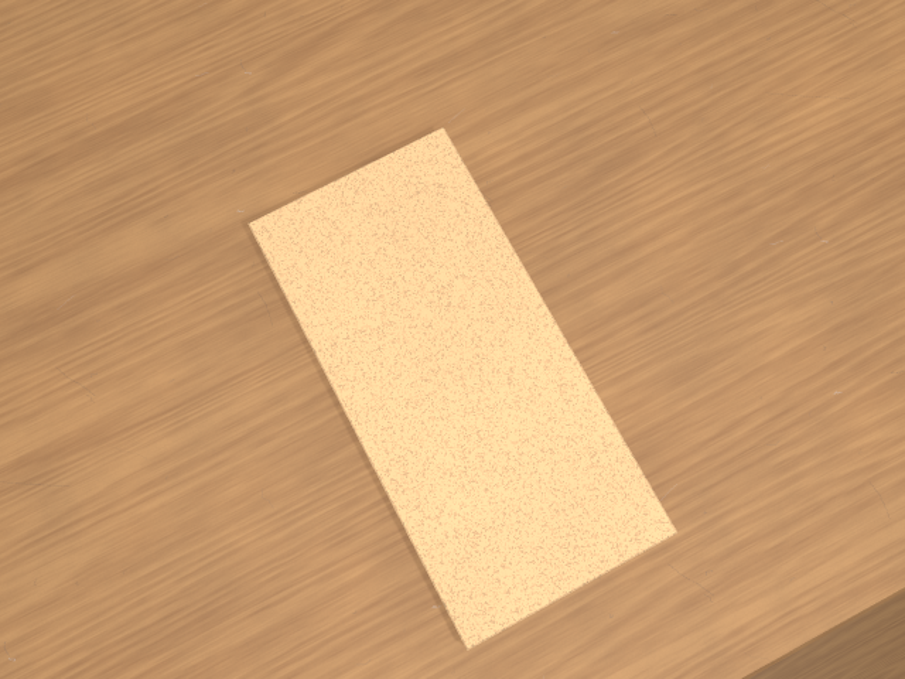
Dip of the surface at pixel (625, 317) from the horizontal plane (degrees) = 0
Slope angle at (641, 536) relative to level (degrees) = 0
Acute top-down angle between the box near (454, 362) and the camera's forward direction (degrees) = 27
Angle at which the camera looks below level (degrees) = 76
